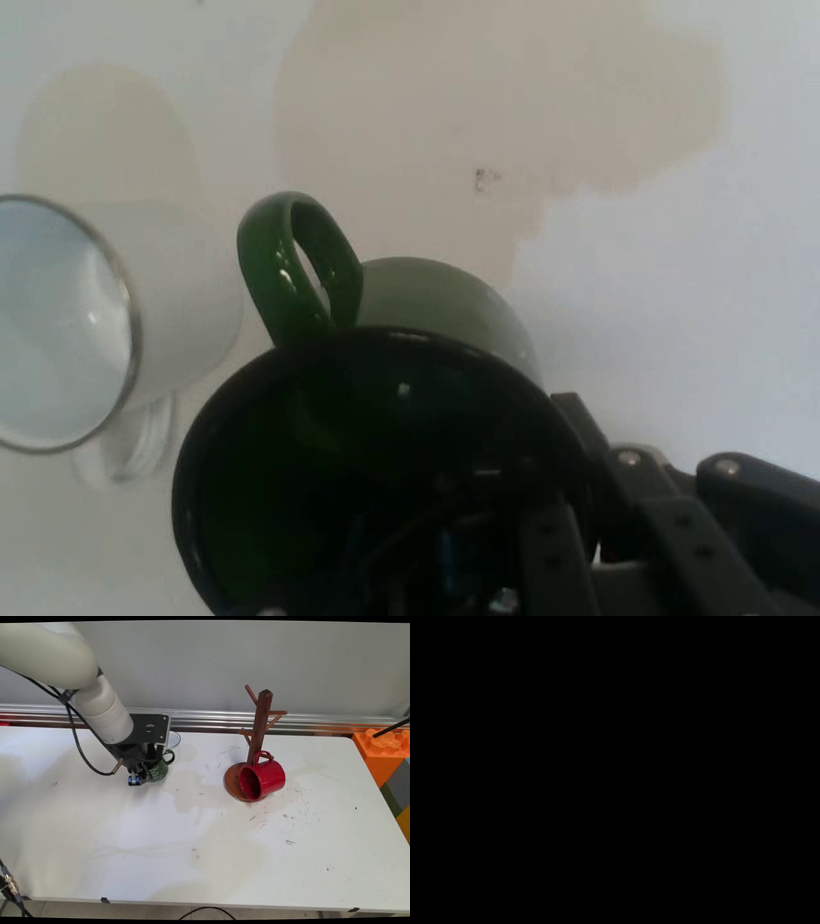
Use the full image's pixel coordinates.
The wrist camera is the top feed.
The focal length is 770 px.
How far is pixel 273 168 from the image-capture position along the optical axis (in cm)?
31.5

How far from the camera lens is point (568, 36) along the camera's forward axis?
0.911 ft

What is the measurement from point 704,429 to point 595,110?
0.124 m

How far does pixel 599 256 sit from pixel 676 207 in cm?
3.1

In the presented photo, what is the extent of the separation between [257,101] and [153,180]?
2.27 inches

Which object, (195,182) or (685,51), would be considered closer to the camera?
(685,51)

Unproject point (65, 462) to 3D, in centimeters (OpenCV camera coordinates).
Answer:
(-16.2, 7.3, 36.7)

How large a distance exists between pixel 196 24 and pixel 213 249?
90mm

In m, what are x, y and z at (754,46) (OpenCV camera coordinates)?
(0.115, -0.088, 0.263)

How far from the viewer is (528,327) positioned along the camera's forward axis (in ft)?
0.979

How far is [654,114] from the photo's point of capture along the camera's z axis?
27.5 centimetres

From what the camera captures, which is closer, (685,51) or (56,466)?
(685,51)

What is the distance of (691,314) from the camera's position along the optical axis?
28.3cm

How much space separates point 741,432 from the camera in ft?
0.937

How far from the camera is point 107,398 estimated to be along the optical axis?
0.304 m

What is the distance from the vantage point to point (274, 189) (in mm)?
317

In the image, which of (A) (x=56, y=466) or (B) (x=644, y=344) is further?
(A) (x=56, y=466)
